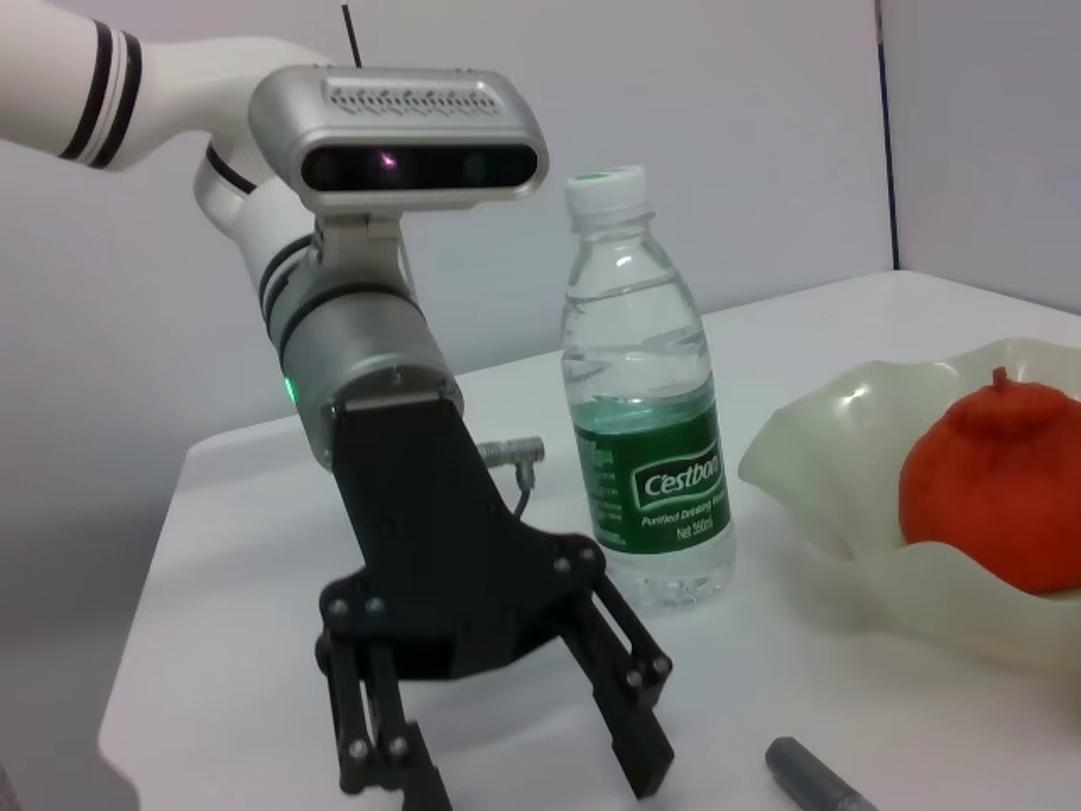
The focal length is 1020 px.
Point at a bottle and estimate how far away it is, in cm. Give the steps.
Position in the image: (635, 350)
Opposite edges: (604, 172), (676, 605)
Size in pixels = sqrt((676 - 604)^2 + (605 - 172)^2) = 439 px
True size ≈ 17.5 cm
Distance = focal length * true size / size in pixels = 1020 * 17.5 / 439 = 40.7 cm
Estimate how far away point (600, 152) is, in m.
0.800
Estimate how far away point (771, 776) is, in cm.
32.1
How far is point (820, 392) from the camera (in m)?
0.475
